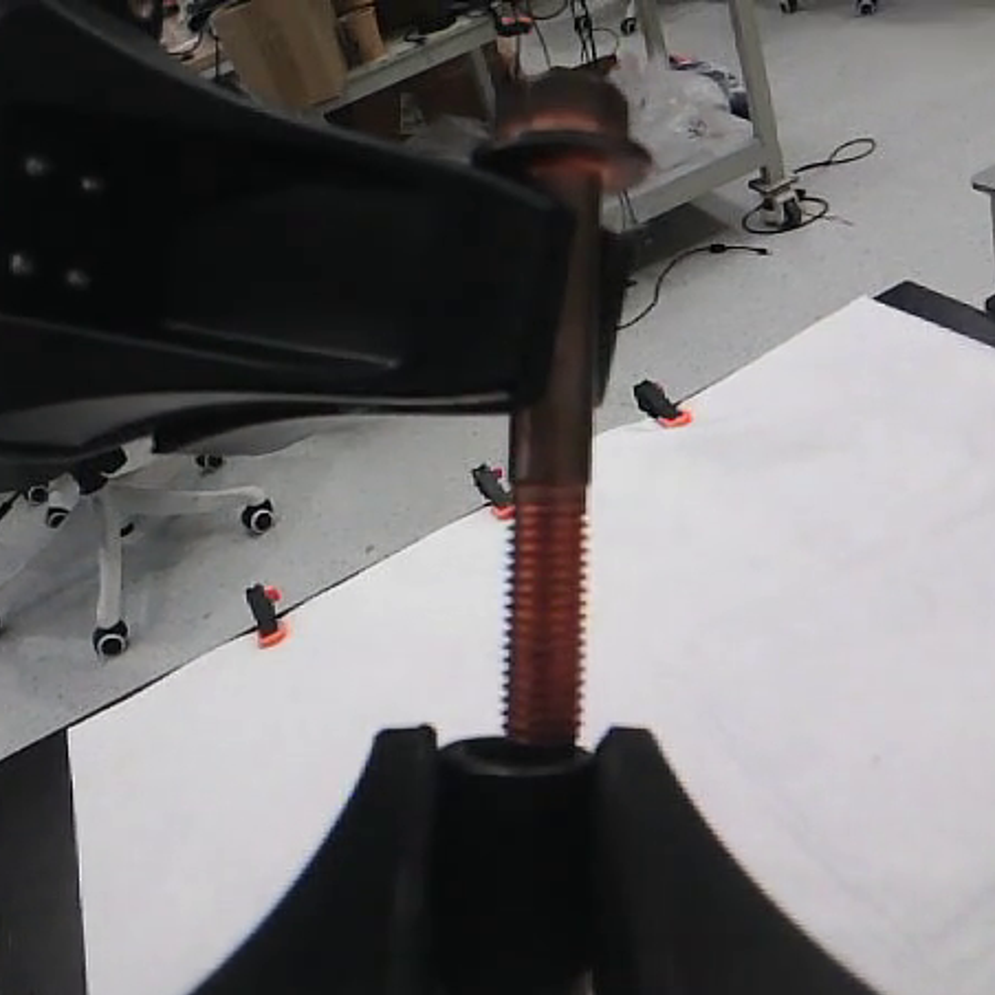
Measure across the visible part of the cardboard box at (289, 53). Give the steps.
Physical size: about 21.7 cm
Opposite edges: (225, 53), (340, 53)
Size in the image = 340 - 225 = 115 px
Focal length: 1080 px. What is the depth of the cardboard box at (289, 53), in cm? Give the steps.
Distance from the camera = focal length * physical size / size in the image = 1080 * 21.7 / 115 = 203.8 cm
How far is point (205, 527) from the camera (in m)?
2.48
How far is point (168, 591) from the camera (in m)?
2.31
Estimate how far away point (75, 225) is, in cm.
10.4
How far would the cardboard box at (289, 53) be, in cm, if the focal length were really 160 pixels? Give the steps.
Distance from the camera = focal length * physical size / size in the image = 160 * 21.7 / 115 = 30.2 cm
